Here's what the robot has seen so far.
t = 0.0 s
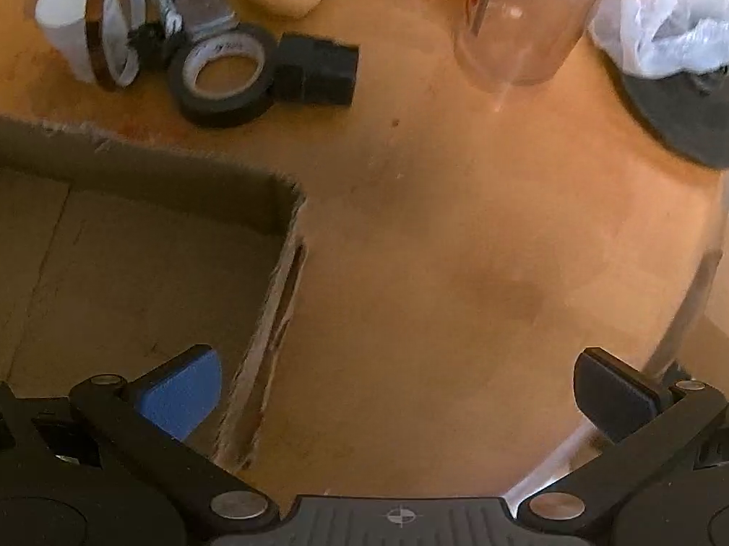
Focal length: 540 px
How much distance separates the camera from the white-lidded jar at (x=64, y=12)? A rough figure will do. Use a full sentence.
In this image, the depth of the white-lidded jar at (x=64, y=12) is roughly 27 cm.
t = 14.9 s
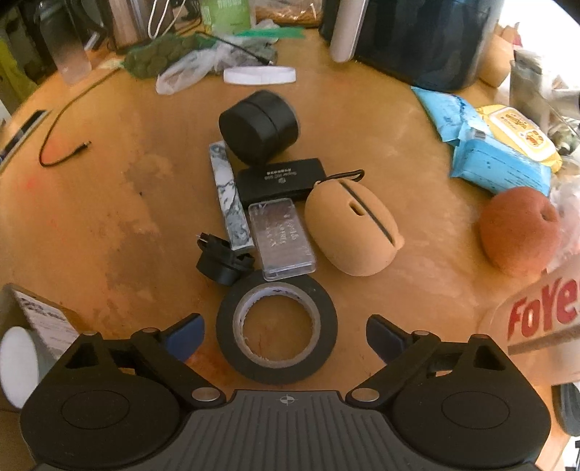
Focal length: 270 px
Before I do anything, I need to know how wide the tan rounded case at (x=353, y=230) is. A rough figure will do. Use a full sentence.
The tan rounded case at (x=353, y=230) has a width of 7 cm.
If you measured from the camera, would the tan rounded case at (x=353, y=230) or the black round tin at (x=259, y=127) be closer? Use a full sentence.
Checking the tan rounded case at (x=353, y=230) against the black round tin at (x=259, y=127), the one with less depth is the tan rounded case.
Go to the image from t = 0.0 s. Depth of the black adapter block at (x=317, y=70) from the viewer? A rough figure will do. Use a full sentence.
From the lens, the black adapter block at (x=317, y=70) is about 30 cm away.
